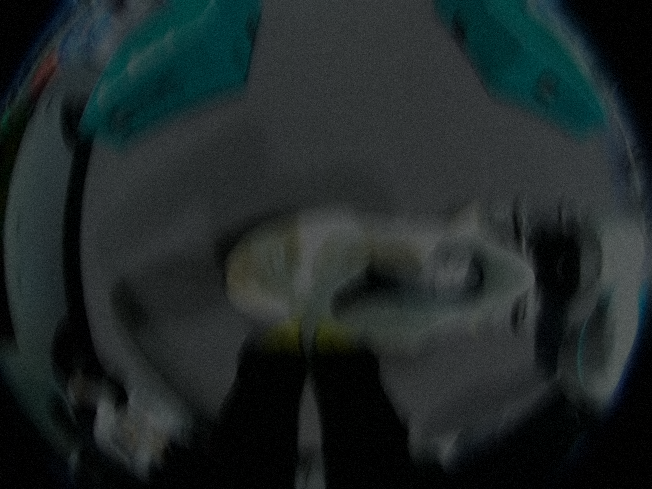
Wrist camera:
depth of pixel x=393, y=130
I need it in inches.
Measured from the camera, pixel x=393, y=130 is 8.9 in away.
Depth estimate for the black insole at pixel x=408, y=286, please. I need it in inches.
The black insole at pixel x=408, y=286 lies at roughly 7.4 in from the camera.
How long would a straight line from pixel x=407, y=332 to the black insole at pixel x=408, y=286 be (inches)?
The vector from pixel x=407, y=332 to the black insole at pixel x=408, y=286 has a length of 2.0 in.
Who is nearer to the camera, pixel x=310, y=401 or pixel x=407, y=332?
For pixel x=310, y=401 versus pixel x=407, y=332, closer to the camera is pixel x=407, y=332.
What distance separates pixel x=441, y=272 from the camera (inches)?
The distance between the lens and pixel x=441, y=272 is 7.2 in.
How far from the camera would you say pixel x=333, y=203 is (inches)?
The estimated depth of pixel x=333, y=203 from the camera is 9.4 in.
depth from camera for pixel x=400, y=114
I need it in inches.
Pixel x=400, y=114 sits 8.8 in from the camera.
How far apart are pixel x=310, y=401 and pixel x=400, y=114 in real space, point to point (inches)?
A string stretched from pixel x=310, y=401 to pixel x=400, y=114 would measure 15.8 in.
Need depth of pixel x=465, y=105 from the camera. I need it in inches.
In this image, the depth of pixel x=465, y=105 is roughly 8.1 in.
